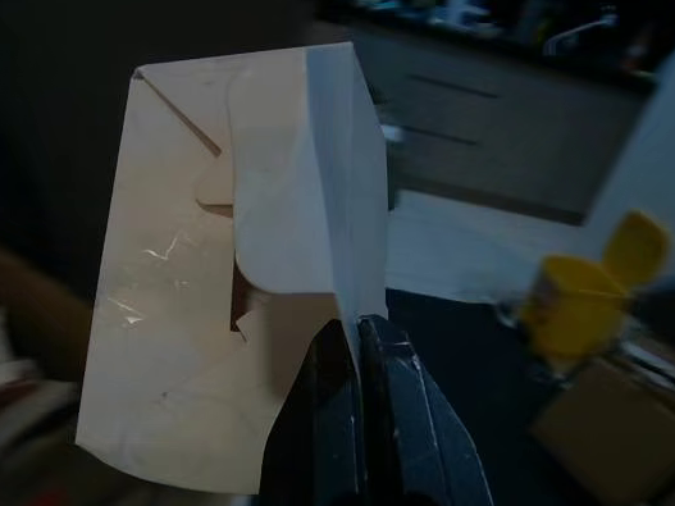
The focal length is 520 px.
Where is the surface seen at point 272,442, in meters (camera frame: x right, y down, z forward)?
(-0.010, 0.028, 0.077)

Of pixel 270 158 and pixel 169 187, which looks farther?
pixel 169 187

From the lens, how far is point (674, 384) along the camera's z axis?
3.467ft

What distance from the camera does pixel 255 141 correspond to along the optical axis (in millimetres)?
99

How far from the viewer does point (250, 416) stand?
0.106 metres

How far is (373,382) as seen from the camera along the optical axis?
8.0 cm

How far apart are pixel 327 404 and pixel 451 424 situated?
0.018m

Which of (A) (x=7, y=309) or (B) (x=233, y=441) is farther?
(A) (x=7, y=309)

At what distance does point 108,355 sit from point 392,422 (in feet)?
0.273

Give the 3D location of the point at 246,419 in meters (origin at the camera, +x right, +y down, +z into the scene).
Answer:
(-0.019, 0.034, 0.106)

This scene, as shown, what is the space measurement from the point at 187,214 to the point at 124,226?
1.9cm

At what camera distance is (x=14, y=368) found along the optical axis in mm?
450

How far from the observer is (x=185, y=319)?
12.2cm

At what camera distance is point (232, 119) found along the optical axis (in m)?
0.108

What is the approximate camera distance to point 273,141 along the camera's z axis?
9.6cm

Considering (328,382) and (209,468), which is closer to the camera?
(328,382)

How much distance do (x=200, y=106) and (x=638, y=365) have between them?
120.5 centimetres

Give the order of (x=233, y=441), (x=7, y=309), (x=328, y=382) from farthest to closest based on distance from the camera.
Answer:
1. (x=7, y=309)
2. (x=233, y=441)
3. (x=328, y=382)

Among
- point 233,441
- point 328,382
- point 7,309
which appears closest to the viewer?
point 328,382

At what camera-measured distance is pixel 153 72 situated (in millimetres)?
140

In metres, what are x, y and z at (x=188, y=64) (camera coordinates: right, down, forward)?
(-0.038, -0.048, 0.134)

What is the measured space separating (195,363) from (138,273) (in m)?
0.031

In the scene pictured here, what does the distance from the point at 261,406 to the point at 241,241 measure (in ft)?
0.120
